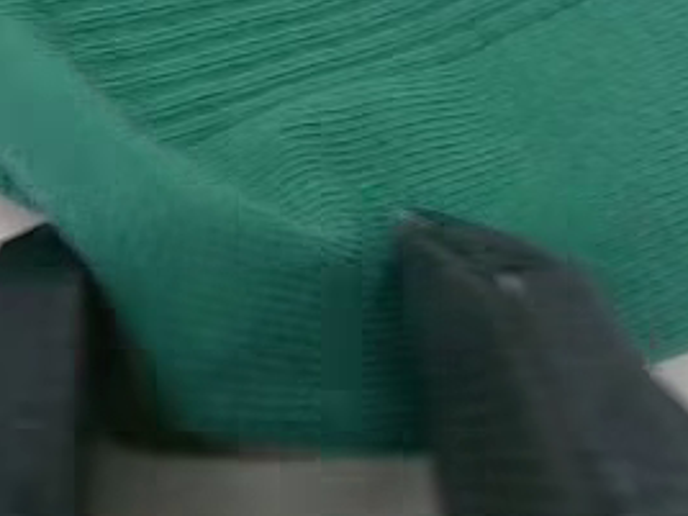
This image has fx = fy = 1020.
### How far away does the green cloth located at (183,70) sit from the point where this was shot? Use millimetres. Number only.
106

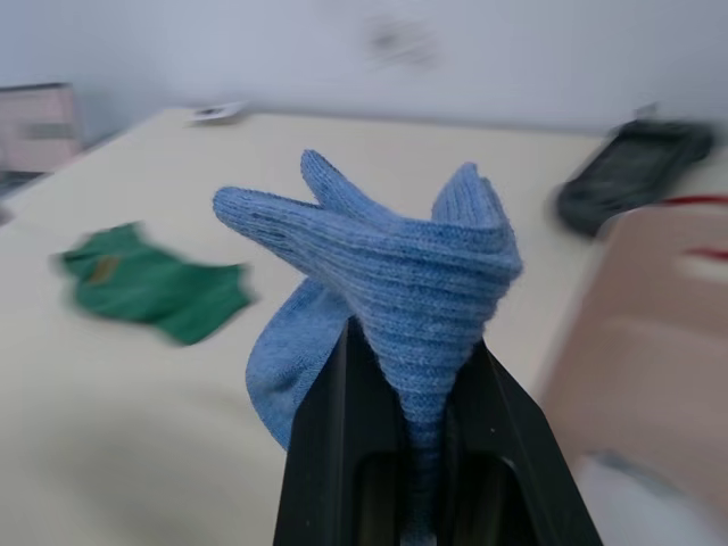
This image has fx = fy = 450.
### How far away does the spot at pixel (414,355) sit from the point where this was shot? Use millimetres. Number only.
61

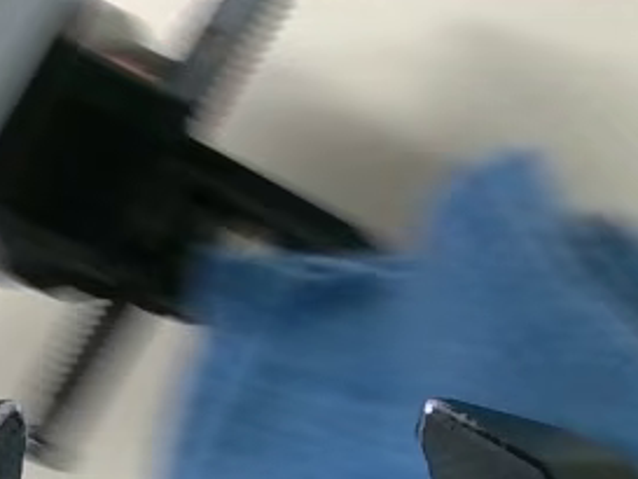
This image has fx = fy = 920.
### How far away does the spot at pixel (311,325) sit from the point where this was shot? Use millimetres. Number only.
178

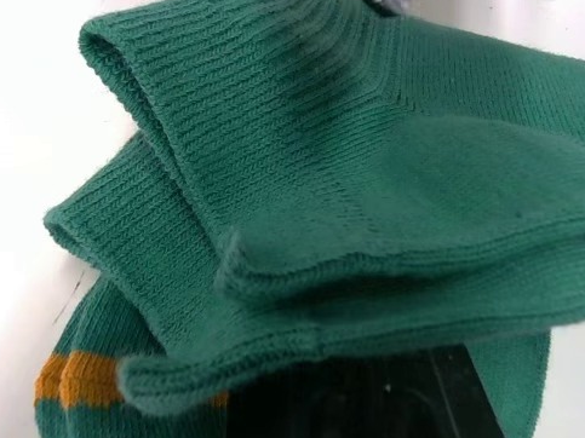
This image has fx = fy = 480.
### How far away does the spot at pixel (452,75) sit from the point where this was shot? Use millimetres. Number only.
108

